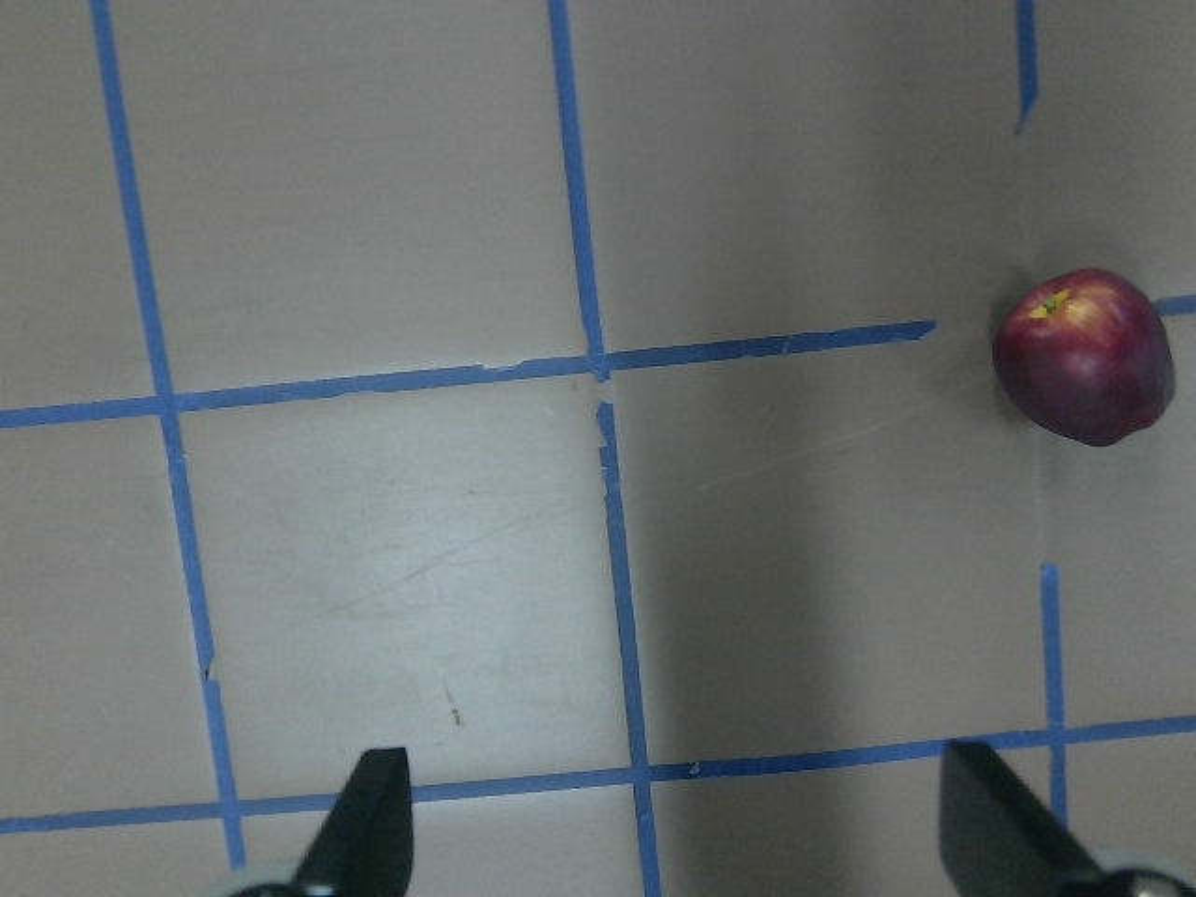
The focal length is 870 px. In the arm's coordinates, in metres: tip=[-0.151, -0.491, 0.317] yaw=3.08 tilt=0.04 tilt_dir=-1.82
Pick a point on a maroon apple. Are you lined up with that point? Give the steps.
Maroon apple: pixel (1081, 354)
Where the gripper would land: (625, 513)
Error right in the picture ~ 0.212 m
Error up in the picture ~ 0.080 m
Picture right, in the arm's axes = (cos(yaw), sin(yaw)) = (cos(3.08), sin(3.08)) = (-0.998, 0.062)
Picture up, in the arm's axes = (-sin(yaw), cos(yaw)) = (-0.062, -0.998)
Move = error right * picture right + error up * picture up = 0.212 * (-0.998, 0.062) + 0.080 * (-0.062, -0.998) = (-0.217, -0.067) m
Target = tip + move = (-0.151, -0.491) + (-0.217, -0.067) = (-0.368, -0.558) m
Length of the move = sqrt((-0.217)**2 + (-0.067)**2) = 0.227 m
Lined up (within 0.02 m)? 0.227 >= 0.02, so no
